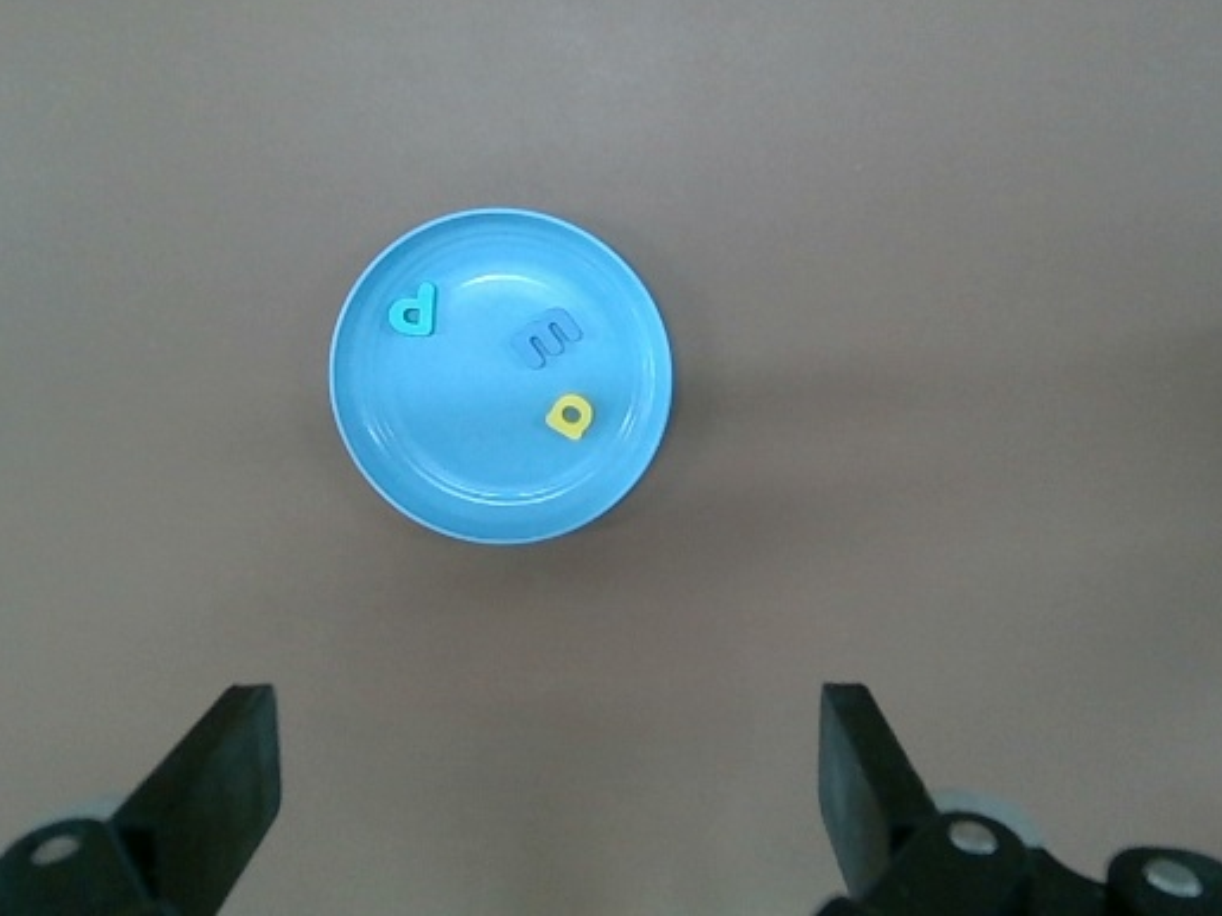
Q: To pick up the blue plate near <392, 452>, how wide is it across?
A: 20 cm.
